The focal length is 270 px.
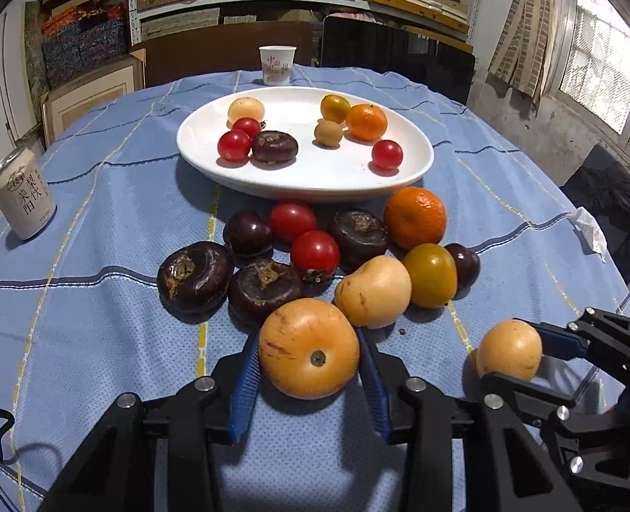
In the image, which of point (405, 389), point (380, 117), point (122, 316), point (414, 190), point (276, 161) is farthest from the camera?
point (380, 117)

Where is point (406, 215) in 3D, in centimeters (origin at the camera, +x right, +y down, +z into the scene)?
(6.0, -2.7, 16.6)

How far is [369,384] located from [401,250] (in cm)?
11.5

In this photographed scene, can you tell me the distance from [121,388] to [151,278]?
7.4 cm

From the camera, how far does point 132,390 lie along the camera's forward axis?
0.101 m

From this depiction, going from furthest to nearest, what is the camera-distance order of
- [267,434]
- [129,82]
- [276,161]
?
[129,82]
[276,161]
[267,434]

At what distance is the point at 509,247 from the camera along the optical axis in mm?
204

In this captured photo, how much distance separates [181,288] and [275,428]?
85mm

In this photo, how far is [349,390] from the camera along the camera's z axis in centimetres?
12.0

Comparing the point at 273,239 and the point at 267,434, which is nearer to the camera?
the point at 267,434

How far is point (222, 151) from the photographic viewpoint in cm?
21.0

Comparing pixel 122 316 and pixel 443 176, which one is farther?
pixel 443 176

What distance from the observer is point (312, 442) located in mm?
102

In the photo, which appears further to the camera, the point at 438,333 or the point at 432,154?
the point at 432,154

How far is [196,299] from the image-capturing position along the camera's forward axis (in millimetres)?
128

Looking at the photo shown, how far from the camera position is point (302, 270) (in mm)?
145

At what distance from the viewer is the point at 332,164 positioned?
0.240 meters

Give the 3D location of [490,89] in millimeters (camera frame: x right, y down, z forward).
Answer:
(1110, -1066, 1170)

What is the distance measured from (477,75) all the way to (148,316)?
2.012 meters

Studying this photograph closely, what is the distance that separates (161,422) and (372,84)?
68.0 cm

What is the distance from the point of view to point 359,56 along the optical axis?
1676 millimetres

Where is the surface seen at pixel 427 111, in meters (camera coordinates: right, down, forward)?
(0.202, -0.260, 0.399)

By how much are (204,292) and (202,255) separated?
2.3 centimetres
